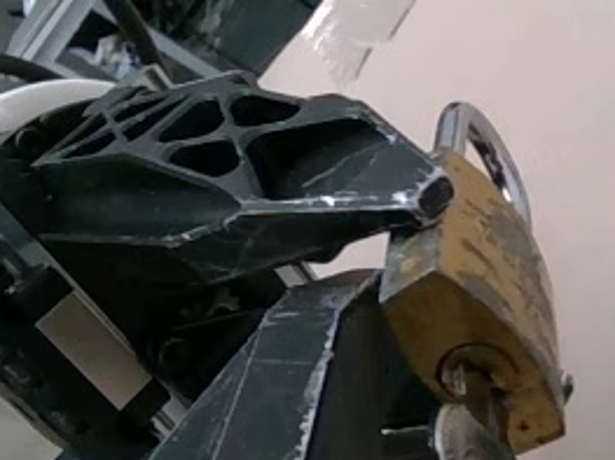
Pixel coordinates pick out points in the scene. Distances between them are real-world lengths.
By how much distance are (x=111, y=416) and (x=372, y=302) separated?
0.067 metres

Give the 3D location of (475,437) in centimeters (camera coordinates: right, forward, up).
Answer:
(1.8, 9.5, -2.2)

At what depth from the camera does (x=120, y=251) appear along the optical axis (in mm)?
136

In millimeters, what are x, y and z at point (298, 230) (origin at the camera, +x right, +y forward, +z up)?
(-1, 108, 0)

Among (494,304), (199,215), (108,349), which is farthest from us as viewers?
(108,349)

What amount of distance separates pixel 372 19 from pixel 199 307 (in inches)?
14.46

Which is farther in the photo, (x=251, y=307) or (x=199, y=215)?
(x=251, y=307)

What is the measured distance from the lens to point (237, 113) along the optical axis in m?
0.132

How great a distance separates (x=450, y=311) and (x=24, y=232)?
0.073 meters

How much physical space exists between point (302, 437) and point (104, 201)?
0.080m

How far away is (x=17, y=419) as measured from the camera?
0.541ft

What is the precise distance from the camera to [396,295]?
0.303 feet

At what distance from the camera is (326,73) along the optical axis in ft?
1.659

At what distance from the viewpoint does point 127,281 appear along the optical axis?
0.470 feet

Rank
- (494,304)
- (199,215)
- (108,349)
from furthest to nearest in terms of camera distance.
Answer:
(108,349), (199,215), (494,304)

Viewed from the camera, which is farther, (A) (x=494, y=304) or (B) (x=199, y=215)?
(B) (x=199, y=215)

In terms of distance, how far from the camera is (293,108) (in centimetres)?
12.5

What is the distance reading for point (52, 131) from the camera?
16.1cm

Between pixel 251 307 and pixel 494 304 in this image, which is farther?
pixel 251 307

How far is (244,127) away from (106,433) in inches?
2.19

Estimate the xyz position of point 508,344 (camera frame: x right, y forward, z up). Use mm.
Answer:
(21, 94, -12)

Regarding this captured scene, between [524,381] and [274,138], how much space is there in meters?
0.045

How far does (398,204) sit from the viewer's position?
97 mm
